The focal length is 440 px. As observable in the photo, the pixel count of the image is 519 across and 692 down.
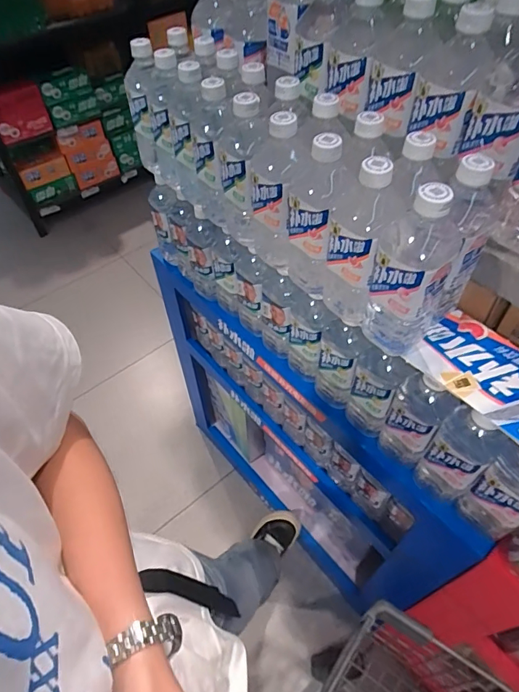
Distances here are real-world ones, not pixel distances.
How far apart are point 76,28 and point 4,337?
2290 millimetres

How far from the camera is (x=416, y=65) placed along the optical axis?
47.0 cm

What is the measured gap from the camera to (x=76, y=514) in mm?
351

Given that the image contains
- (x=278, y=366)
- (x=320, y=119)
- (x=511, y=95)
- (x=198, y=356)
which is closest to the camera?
(x=511, y=95)

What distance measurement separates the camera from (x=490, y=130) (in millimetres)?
436

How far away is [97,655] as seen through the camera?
0.856 feet

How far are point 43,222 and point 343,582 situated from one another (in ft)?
6.870

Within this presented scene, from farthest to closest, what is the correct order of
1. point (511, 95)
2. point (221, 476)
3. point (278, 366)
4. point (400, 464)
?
1. point (221, 476)
2. point (278, 366)
3. point (400, 464)
4. point (511, 95)

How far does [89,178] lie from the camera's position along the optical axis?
232.4cm

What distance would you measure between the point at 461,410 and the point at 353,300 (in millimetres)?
180

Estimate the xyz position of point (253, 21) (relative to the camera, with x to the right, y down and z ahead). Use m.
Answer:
(-0.010, -0.484, 0.646)

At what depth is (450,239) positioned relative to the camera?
1.437 ft

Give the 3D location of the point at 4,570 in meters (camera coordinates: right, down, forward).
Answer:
(-0.120, 0.106, 0.209)

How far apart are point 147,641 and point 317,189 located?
0.432m

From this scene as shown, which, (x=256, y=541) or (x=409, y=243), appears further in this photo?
(x=256, y=541)

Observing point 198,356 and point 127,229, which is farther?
point 127,229

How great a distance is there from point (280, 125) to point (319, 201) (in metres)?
0.091

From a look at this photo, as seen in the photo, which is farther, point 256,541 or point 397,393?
point 256,541

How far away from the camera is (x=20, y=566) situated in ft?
0.720

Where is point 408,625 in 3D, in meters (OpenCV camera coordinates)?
(0.201, 0.377, 0.620)

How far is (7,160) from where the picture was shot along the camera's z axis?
199.3 centimetres

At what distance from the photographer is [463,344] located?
0.531m

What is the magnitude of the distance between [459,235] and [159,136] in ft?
1.577
